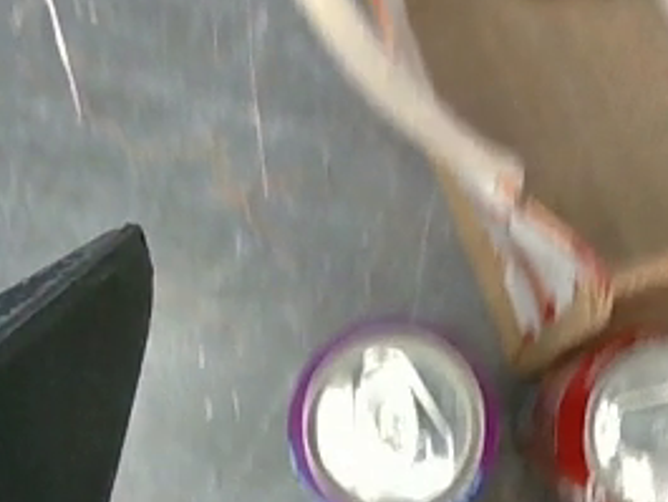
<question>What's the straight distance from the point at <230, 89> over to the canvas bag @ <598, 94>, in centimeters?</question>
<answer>16.4 centimeters.</answer>
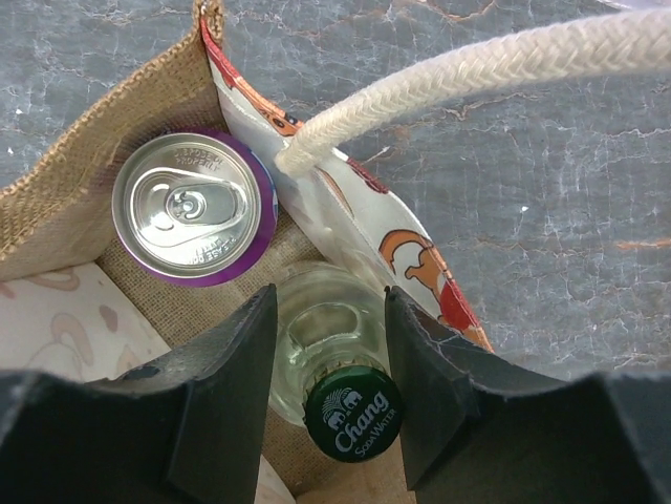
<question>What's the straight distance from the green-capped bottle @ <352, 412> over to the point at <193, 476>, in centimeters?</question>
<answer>4.9 centimeters.</answer>
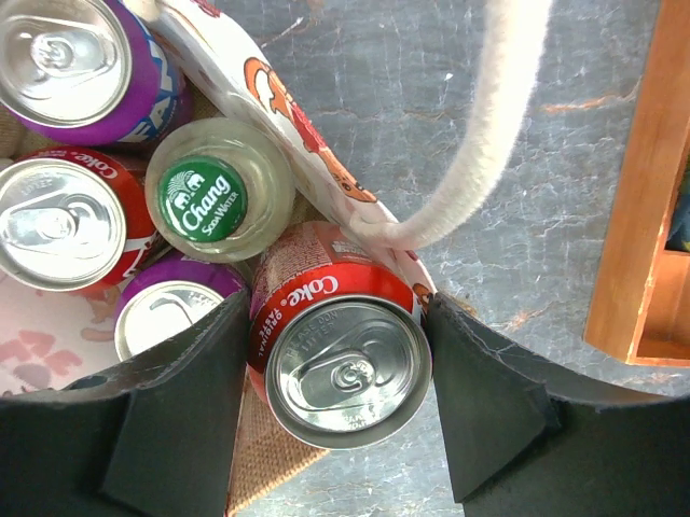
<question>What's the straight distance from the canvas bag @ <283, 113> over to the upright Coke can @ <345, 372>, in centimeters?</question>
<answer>9.4 centimeters.</answer>
